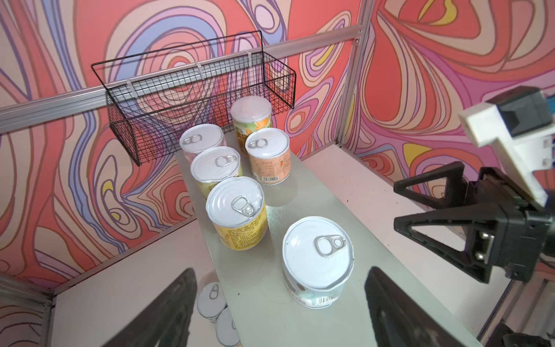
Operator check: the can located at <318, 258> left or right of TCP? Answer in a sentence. That's right.
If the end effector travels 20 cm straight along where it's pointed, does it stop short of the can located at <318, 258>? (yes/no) No.
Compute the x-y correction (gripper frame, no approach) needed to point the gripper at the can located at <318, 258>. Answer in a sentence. You'd move 4.3 cm to the right and 8.0 cm down.
